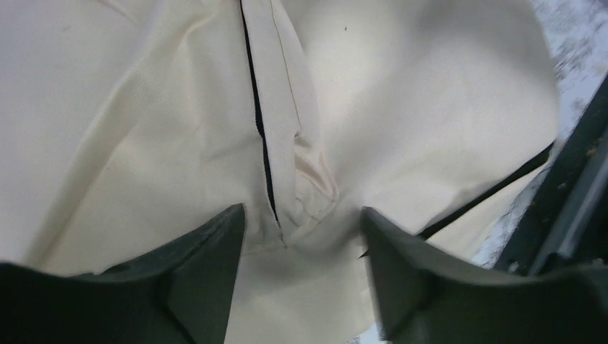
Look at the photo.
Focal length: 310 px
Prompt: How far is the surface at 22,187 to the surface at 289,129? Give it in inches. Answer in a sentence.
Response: They're about 4.9in apart.

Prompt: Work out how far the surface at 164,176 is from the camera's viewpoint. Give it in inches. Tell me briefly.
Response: 5.6in from the camera.

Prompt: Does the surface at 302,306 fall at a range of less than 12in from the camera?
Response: yep

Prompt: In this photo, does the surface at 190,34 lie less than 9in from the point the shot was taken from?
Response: yep

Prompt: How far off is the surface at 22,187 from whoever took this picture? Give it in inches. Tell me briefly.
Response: Estimated at 5.4in.

